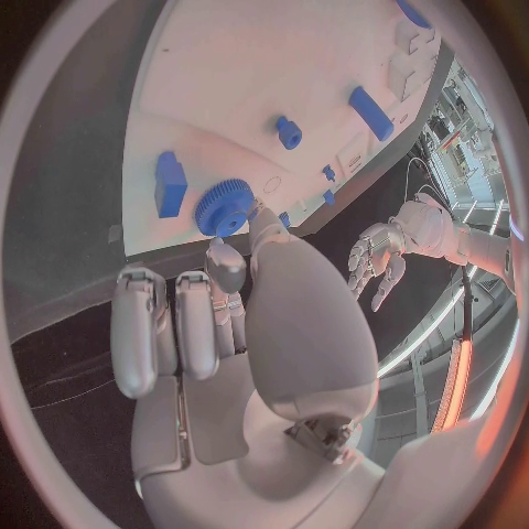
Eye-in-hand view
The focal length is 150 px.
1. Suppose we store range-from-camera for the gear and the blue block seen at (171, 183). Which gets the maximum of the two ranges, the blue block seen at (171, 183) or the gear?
the gear
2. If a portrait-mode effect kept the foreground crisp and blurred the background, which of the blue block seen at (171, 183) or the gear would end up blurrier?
the gear
